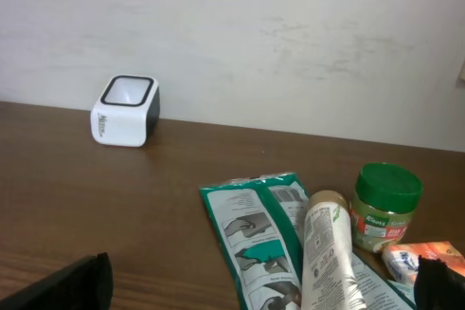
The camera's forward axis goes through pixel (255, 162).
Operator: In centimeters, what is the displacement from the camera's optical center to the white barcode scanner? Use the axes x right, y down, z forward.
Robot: (-21.0, -7.6, 49.0)
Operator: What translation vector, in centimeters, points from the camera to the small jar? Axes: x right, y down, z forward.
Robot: (13.1, 3.1, 30.5)
